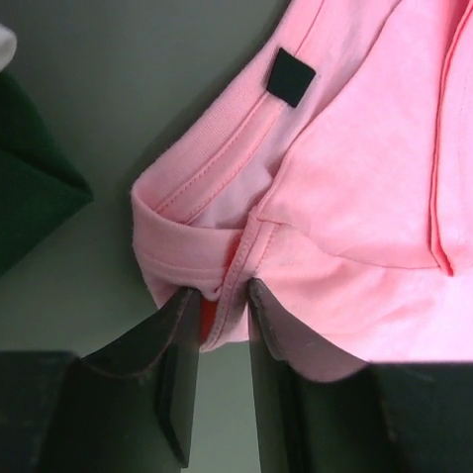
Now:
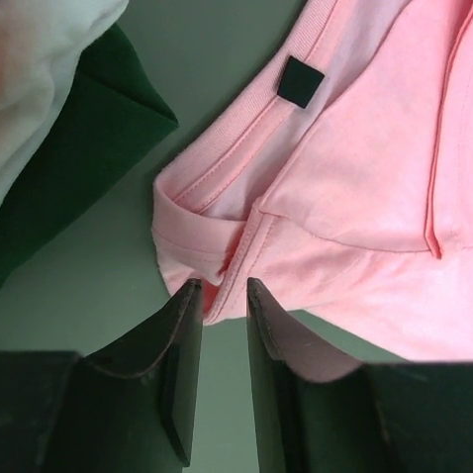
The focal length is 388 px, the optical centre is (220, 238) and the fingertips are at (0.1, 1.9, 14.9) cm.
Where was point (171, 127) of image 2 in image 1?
[87, 200]
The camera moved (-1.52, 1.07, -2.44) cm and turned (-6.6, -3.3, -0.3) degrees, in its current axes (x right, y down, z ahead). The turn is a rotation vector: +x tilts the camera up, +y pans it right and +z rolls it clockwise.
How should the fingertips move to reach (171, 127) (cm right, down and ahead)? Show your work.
Same point in image 1: (87, 200)
Lens distortion: small
Without the rotation = (87, 200) rotated by (6.6, 3.3, 0.3) degrees = (110, 155)
Disparity in x = 110 - 171 = -61 px
Pixels from centre = 110 - 220 = -110 px
Depth = (focal length × move right - pixels from centre × move ahead) / disparity = (388 × (-1.52) - (-110) × (-2.44)) / (-61) = (-589.76 - 268.4) / (-61) = -858.16 / (-61) = 14.1 cm
Right of the camera = (x - centre x) × depth / focal length = (171 - 220) × 14.1 / 388 = -1.8 cm
Down from the camera = (y - centre y) × depth / focal length = (127 - 238) × 14.1 / 388 = -4.0 cm
Offset = (right, down, depth) - fingertips = (-1.8, -4.0, 14.1) - (0.1, 1.9, 14.9) = (-1.9, -5.9, -0.8) cm
Between the fingers? no
